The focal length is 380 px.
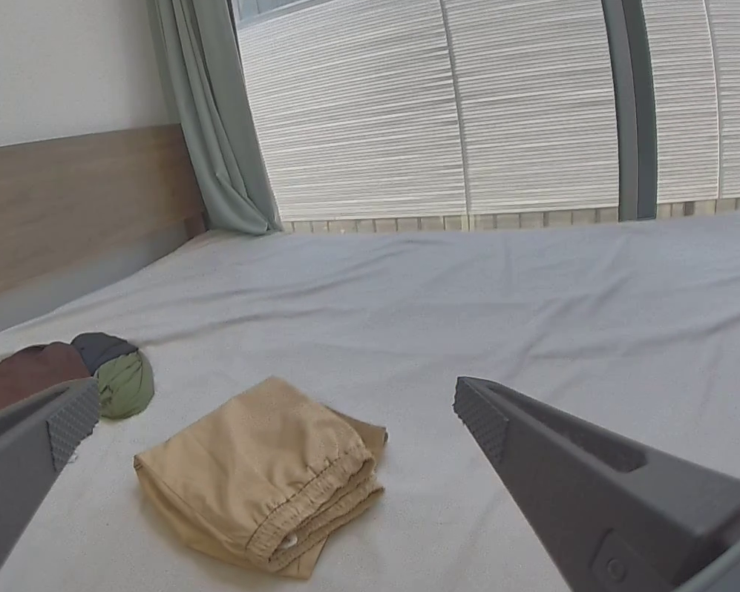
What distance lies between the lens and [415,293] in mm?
886

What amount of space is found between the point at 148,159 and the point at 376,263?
0.922 m

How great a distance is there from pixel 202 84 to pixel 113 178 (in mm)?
492

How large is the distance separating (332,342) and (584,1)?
130.5cm

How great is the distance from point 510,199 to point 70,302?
144.7cm

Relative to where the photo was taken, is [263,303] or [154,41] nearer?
[263,303]

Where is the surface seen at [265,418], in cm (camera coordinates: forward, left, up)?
(51.4, 13.4, -16.9)

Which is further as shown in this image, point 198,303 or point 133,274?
point 133,274

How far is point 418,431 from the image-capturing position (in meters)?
0.520

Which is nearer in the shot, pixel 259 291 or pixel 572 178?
pixel 259 291

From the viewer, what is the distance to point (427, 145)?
1298 mm

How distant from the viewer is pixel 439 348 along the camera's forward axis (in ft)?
2.257

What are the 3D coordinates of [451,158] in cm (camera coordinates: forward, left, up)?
(130.4, -30.0, 46.4)

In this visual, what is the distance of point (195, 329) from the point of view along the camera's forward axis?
2.569 feet

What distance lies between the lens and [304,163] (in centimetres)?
140.6

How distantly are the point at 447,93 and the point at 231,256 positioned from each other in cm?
92.2

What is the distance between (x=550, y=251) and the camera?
100.0cm

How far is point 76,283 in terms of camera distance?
975 millimetres

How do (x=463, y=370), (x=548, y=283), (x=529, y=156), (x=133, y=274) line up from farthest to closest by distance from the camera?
(x=529, y=156) → (x=133, y=274) → (x=548, y=283) → (x=463, y=370)

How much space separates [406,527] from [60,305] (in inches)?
43.32

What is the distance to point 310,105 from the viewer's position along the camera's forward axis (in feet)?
4.289

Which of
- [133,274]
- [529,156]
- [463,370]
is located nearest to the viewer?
[463,370]

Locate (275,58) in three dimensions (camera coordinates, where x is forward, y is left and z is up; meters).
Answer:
(1.247, 0.334, 0.898)
